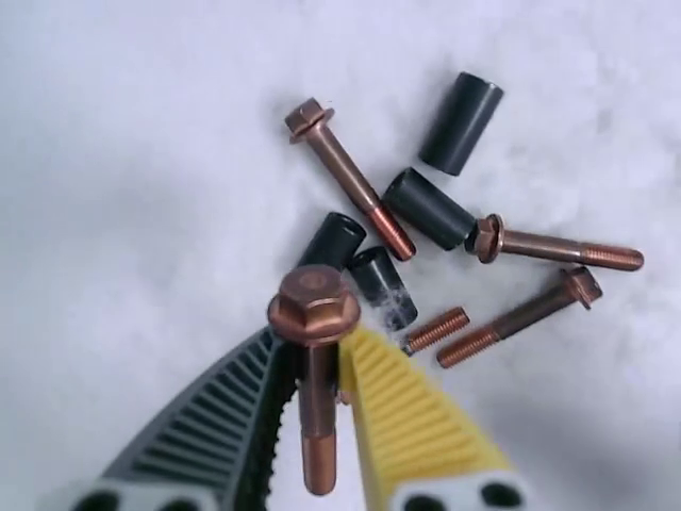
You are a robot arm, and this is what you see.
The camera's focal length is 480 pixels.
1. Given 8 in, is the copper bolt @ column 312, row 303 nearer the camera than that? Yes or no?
yes
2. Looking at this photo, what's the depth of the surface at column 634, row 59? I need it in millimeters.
approx. 178 mm
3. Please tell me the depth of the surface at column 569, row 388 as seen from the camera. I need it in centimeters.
approx. 23.2 cm
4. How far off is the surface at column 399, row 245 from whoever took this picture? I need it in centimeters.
approx. 19.8 cm
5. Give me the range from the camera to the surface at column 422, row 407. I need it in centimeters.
approx. 9.6 cm
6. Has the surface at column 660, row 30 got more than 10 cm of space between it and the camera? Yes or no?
yes
